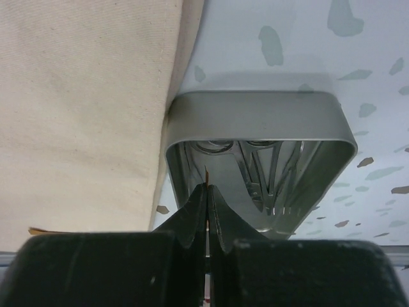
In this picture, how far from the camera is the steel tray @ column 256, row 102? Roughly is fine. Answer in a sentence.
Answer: The depth of the steel tray @ column 256, row 102 is 12 cm.
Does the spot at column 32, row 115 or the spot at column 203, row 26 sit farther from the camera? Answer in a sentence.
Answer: Checking the spot at column 32, row 115 against the spot at column 203, row 26, the farther from the camera turns out to be the spot at column 32, row 115.
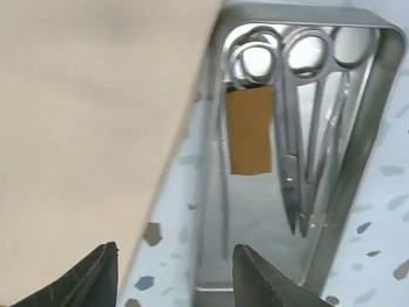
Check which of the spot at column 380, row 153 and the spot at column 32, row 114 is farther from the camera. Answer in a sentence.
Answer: Between the spot at column 380, row 153 and the spot at column 32, row 114, the greater distance from the camera belongs to the spot at column 380, row 153.
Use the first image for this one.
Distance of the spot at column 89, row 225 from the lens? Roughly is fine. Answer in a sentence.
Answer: The camera is separated from the spot at column 89, row 225 by 27 cm.
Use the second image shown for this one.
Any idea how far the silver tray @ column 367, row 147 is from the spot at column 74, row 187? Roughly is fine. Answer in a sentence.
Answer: The vector from the silver tray @ column 367, row 147 to the spot at column 74, row 187 has a length of 17 cm.
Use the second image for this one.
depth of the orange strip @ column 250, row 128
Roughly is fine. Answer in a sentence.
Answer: Looking through the camera, the orange strip @ column 250, row 128 is about 26 cm away.
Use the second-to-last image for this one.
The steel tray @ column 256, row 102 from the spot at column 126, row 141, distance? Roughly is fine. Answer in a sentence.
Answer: The distance of the steel tray @ column 256, row 102 from the spot at column 126, row 141 is about 8 cm.
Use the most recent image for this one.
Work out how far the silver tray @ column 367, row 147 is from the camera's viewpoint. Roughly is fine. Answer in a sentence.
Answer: Looking through the camera, the silver tray @ column 367, row 147 is about 26 cm away.
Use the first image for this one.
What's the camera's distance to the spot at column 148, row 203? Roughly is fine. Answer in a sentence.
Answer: Relative to the camera, the spot at column 148, row 203 sits at a depth of 22 cm.
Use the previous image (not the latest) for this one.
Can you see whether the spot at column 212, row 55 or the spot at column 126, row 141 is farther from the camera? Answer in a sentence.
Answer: Depth comparison of the spot at column 212, row 55 and the spot at column 126, row 141: the farther is the spot at column 126, row 141.
